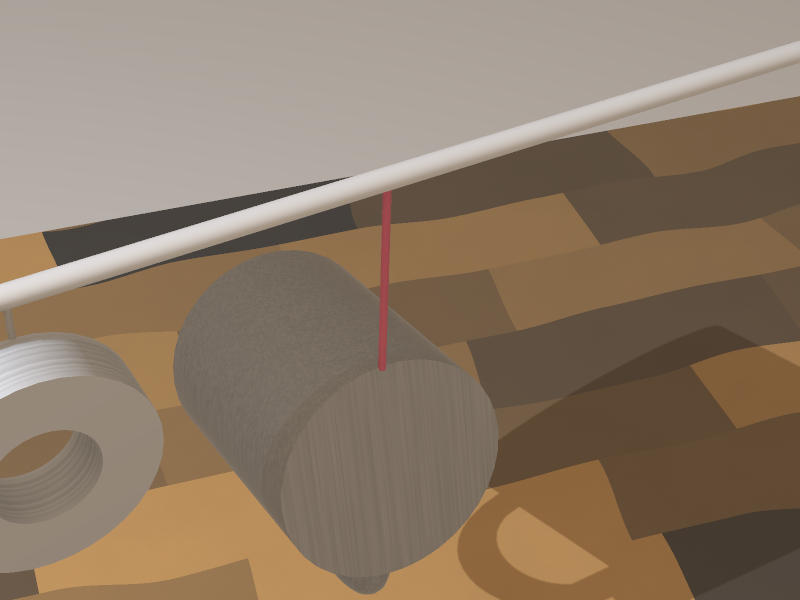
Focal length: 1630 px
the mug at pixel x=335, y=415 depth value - 49.8 cm.
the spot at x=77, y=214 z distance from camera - 214.1 cm.
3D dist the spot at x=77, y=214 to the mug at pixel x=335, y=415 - 169.8 cm.
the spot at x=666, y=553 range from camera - 66.7 cm.
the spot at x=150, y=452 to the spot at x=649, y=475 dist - 31.3 cm.
